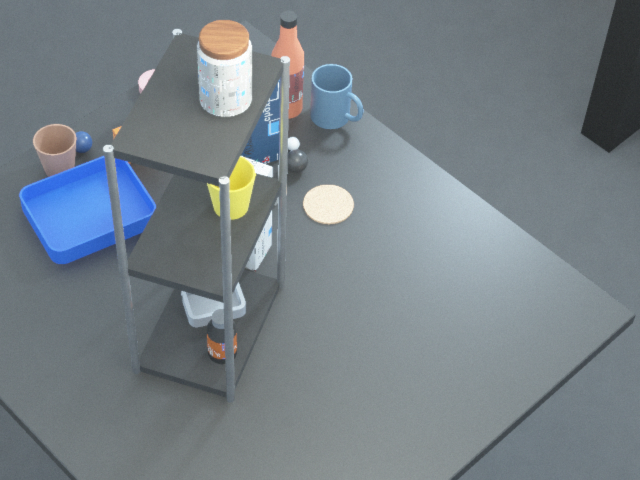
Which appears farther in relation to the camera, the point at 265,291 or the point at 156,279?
the point at 265,291

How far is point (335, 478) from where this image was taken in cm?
209.7

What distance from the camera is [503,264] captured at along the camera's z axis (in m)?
2.376

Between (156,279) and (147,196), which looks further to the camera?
(147,196)

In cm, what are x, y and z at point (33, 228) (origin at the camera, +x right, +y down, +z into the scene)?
(-50.5, -2.0, 238.6)

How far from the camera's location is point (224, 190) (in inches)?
69.90

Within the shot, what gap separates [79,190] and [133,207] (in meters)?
0.107

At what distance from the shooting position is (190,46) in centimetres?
192.7

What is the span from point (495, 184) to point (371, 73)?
51.2 centimetres

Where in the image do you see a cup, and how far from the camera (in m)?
(55, 148), 2.477 m

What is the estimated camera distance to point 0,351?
7.297ft

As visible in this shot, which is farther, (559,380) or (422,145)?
(422,145)

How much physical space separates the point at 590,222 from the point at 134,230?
4.888 feet

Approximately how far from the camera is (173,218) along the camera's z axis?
2.060 meters

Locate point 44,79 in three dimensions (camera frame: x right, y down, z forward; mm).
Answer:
(-758, -442, 3723)

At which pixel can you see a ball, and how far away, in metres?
[297, 161], 2.463 metres

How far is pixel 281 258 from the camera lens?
225.9 centimetres

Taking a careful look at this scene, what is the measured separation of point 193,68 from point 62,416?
623 mm

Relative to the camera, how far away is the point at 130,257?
201.0cm
